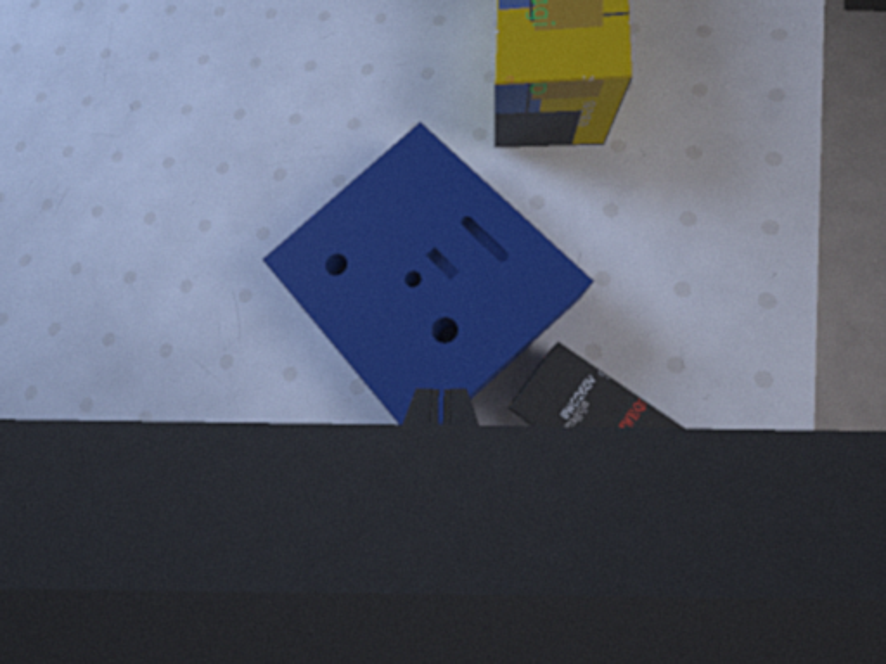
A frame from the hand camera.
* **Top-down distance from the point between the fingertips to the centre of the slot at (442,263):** 0.072 metres
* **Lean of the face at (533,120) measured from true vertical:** 0°
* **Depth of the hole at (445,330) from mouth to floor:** 0.022 metres
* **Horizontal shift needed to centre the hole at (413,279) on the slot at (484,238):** 0.040 metres
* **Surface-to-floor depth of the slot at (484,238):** 0.005 metres
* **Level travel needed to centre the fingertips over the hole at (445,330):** 0.039 metres
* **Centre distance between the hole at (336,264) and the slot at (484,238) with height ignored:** 0.074 metres
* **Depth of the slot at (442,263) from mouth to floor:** 0.004 metres
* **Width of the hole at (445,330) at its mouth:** 0.013 metres
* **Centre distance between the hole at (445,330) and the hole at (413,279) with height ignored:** 0.030 metres
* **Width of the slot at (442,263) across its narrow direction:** 0.006 metres
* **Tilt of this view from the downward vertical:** 13°
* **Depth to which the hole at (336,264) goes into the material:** 0.015 metres
